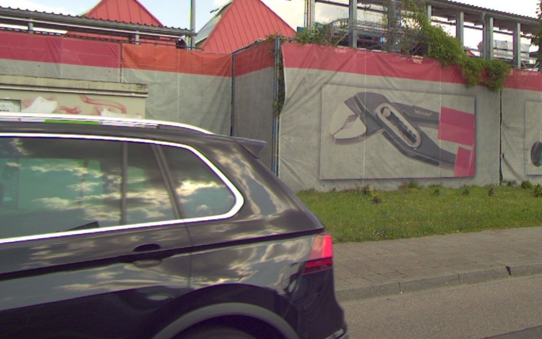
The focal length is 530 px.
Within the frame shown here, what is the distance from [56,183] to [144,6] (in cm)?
3029

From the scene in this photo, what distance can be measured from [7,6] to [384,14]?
10371 millimetres

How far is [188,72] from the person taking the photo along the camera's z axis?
16.2 metres

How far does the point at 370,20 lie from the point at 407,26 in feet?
4.37

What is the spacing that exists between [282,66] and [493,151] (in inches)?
338

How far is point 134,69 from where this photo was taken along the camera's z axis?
1549cm

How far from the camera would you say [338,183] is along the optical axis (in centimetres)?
286

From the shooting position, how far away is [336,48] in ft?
48.0

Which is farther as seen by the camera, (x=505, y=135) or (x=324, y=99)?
(x=505, y=135)

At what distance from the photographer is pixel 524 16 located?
19.3m

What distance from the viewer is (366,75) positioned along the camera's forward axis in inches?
598

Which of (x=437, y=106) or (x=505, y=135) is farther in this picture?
(x=505, y=135)

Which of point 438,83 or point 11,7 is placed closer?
point 11,7

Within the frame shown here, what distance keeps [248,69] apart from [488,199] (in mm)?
7443

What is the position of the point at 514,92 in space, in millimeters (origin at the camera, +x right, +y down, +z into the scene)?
(8618, -2608, 18038)

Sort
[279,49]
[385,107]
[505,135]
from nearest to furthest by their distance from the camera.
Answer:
[279,49] → [385,107] → [505,135]

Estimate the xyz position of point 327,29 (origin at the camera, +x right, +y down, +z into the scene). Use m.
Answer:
(1.59, -3.76, 14.49)

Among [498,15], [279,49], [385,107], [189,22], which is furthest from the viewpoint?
[498,15]

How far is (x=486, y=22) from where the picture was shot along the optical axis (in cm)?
1828

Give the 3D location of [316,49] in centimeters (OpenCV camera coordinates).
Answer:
(127, -318, 1435)

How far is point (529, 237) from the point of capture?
30.3 ft

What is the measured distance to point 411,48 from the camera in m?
16.9

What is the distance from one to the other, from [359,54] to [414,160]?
3.67 metres
